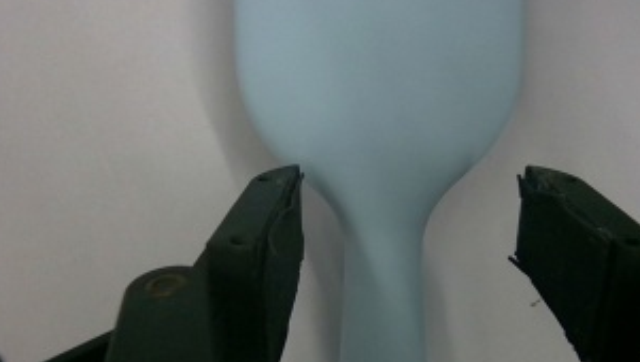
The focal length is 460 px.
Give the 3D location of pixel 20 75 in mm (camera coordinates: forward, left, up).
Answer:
(139, 84, 30)

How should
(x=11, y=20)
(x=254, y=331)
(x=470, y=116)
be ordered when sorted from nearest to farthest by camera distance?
(x=254, y=331) → (x=470, y=116) → (x=11, y=20)

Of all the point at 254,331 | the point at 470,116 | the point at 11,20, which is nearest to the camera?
the point at 254,331

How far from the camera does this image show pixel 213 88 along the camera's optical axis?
14.1 cm

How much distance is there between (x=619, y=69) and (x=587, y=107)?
0.058 ft

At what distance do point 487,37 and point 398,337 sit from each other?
0.210ft

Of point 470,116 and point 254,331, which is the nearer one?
point 254,331

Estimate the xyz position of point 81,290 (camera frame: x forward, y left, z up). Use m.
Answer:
(0.140, 0.067, -0.031)

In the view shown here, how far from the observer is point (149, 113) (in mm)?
140

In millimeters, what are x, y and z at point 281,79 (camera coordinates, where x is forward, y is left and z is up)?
(91, 7, 20)

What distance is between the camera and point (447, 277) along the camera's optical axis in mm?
143

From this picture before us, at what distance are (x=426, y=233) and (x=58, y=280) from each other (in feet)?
0.35

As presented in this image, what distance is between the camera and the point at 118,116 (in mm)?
140

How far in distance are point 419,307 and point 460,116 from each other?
0.04 m

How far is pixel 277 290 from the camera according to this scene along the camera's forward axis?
77 mm

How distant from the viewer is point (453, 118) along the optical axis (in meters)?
0.09

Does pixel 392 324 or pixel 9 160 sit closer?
pixel 392 324

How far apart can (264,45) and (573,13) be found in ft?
0.37

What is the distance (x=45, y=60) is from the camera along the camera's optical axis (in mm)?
139

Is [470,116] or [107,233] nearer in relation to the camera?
[470,116]

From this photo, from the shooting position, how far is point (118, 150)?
5.51 inches

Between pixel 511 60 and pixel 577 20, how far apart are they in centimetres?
7.6

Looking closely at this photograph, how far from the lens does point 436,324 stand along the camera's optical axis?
0.469 feet
